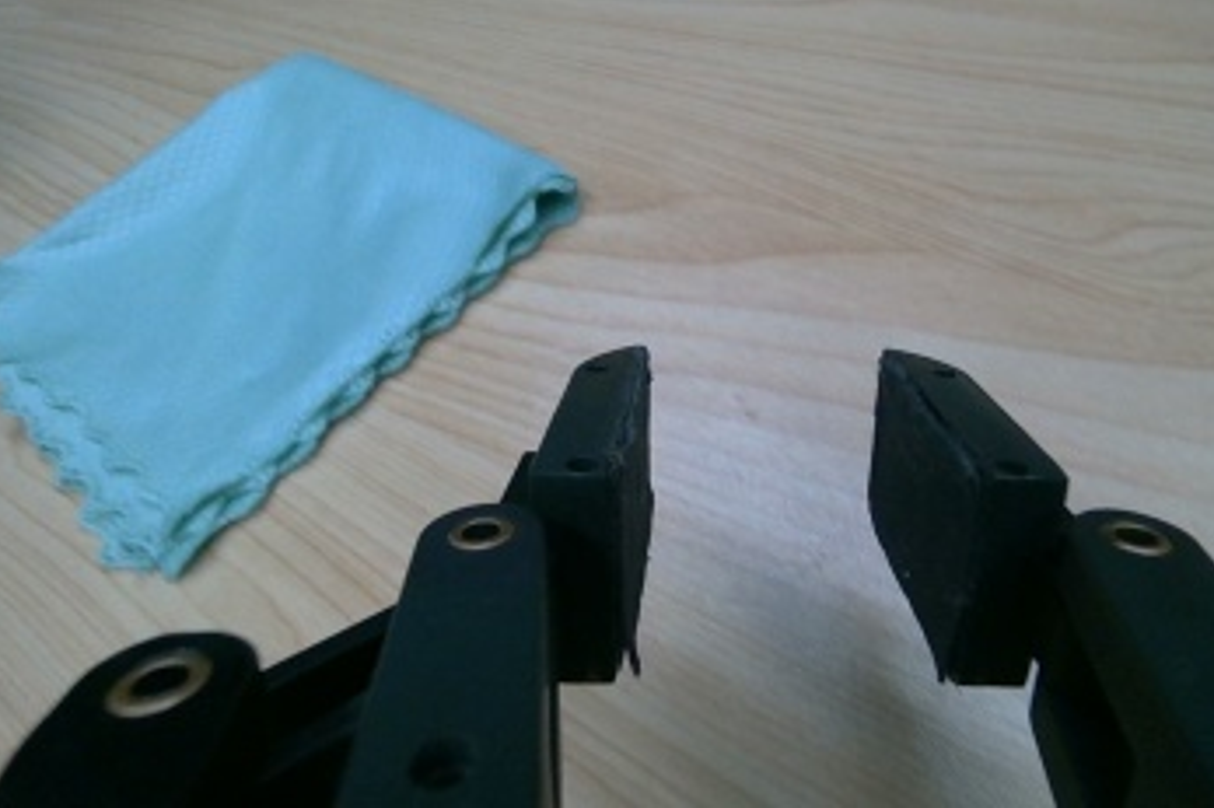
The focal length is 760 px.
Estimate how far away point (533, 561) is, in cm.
6.5
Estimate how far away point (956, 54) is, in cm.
21.0
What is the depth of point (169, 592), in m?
0.144
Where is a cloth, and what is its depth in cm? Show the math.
Location: (260, 285)
Edges: (38, 447), (436, 110)
Size in pixels = sqrt((436 - 38)^2 + (447 - 110)^2) = 522 px
Real size: about 12.5 cm
Distance from the camera = focal length * real size / size in pixels = 760 * 12.5 / 522 = 18.2 cm
